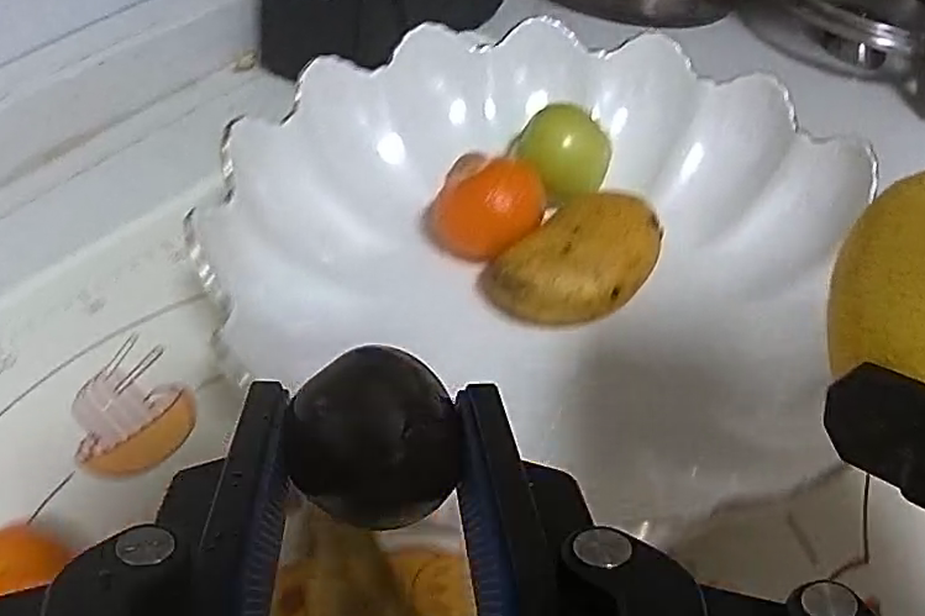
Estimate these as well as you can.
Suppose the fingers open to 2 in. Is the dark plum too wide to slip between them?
no
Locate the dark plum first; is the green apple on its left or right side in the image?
right
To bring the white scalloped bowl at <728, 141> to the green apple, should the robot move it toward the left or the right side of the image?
left
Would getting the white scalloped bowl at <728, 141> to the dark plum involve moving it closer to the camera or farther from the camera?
closer
